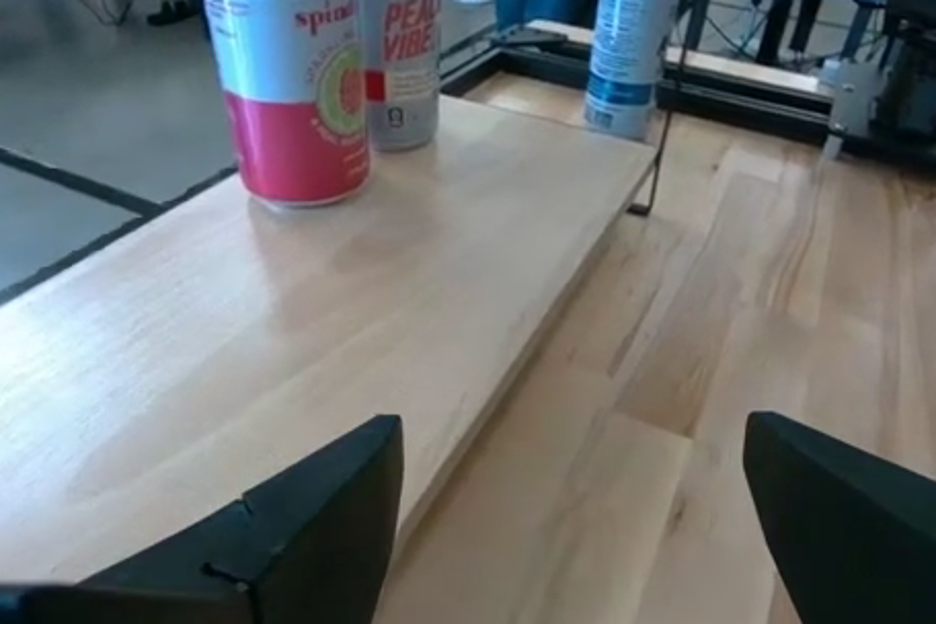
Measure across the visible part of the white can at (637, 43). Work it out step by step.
True size ~ 5.3 cm
Opposite edges: (595, 36), (663, 48)
Apparent size = sqrt((663 - 595)**2 + (48 - 36)**2) = 69 px
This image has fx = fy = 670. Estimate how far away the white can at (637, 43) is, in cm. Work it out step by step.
Distance = focal length * true size / apparent size = 670 * 5.3 / 69 = 51.5 cm
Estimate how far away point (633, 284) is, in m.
0.388
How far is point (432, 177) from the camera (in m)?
0.371
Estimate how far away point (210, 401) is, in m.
0.235
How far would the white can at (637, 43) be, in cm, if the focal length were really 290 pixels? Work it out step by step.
Distance = focal length * true size / apparent size = 290 * 5.3 / 69 = 22.3 cm
